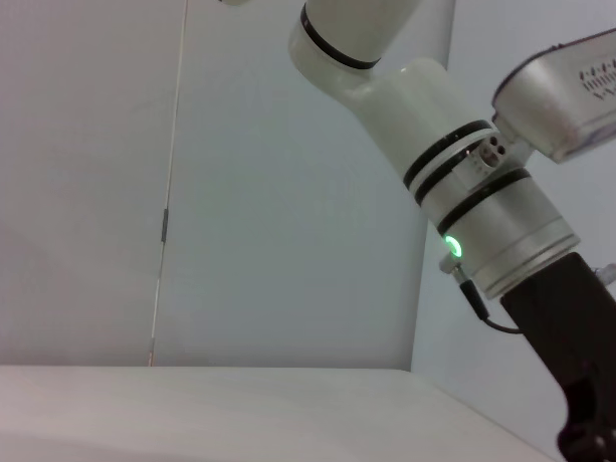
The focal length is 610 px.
Estimate the real-world distance between the surface at 524,233 and the surface at 283,156. [cm] Answer: Around 52.0 cm.
If you measured straight from the surface at 116,337 to the surface at 113,203 with a ruler, what would you get? [cm] Answer: Around 17.5 cm.
Compute the norm of the vector from the surface at 27,297 to the surface at 125,35. [cm] Answer: Around 34.2 cm.
Who's closer to the camera, the surface at 524,233 or the surface at 27,297? Answer: The surface at 524,233.
The surface at 125,35 is how far from the camera? [cm] Answer: Around 75.4 cm.
From where this photo was taken, how far away is the surface at 113,203? [cm] Answer: Around 77.3 cm.
Tell me the distance between the camera and the surface at 176,221. [cm] Answer: Around 80.7 cm.
What's the depth to the surface at 283,156? [cm] Answer: Around 85.2 cm.
